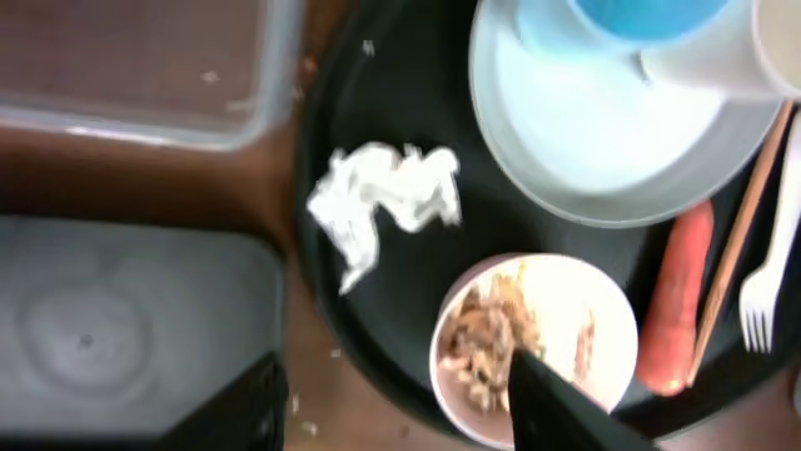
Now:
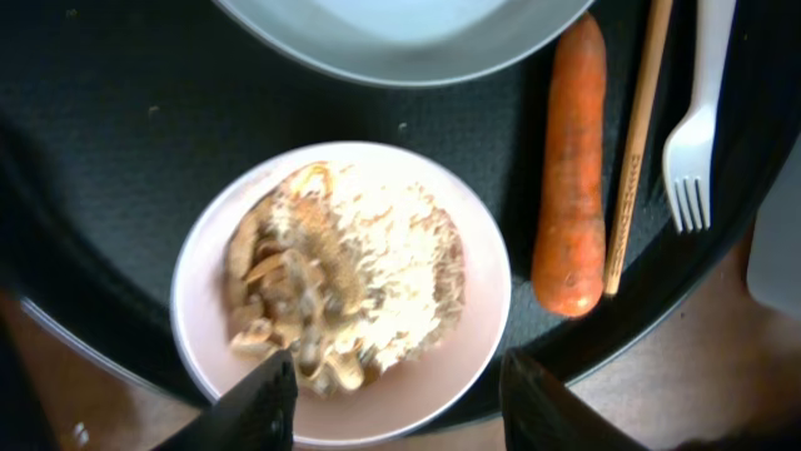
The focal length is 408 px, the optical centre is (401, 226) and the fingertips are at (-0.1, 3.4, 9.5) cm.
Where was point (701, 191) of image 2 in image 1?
[766, 321]
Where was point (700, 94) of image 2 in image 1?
[772, 256]
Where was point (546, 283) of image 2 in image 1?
[648, 366]
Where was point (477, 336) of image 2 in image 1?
[600, 393]
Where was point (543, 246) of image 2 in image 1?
[648, 340]
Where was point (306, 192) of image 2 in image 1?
[504, 275]
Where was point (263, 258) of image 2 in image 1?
[470, 310]
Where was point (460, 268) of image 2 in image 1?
[591, 344]
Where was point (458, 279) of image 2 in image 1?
[588, 351]
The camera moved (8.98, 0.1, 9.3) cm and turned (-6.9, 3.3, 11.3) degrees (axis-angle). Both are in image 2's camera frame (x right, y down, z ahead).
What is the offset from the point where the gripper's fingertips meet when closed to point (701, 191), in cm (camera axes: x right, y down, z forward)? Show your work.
In image 1: (766, 321)
Lens distortion: small, but the shift is too small to rely on once the turn is undone
Estimated depth ≈ 20.0 cm
Right of the camera ≈ 14.9 cm
Down from the camera ≈ -1.8 cm
Offset = (right, down, depth) − fingertips = (14.9, -1.8, 20.0) − (-0.1, 3.4, 9.5) = (15.0, -5.2, 10.5) cm
Between the fingers? no
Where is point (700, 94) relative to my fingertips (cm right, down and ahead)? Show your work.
In image 1: (772, 256)
Lens distortion: small
With the camera's turn undone = (772, 256) rotated by (6.9, -3.3, -11.3) degrees = (728, 139)
Shift in y = 139 − 94 = 45 px
Pixels from centre = 139 − 226 = -87 px
Depth = (focal length × move down − pixels from centre × move ahead) / shift = (408 × 0.1 − (-87) × 9.3) / 45 = (40.8 − (-809.1)) / 45 = 849.9 / 45 = 18.9 cm
Right of the camera ≈ 14.1 cm
Down from the camera ≈ -6.2 cm
Offset = (right, down, depth) − fingertips = (14.1, -6.2, 18.9) − (-0.1, 3.4, 9.5) = (14.2, -9.6, 9.4) cm
Between the fingers? no
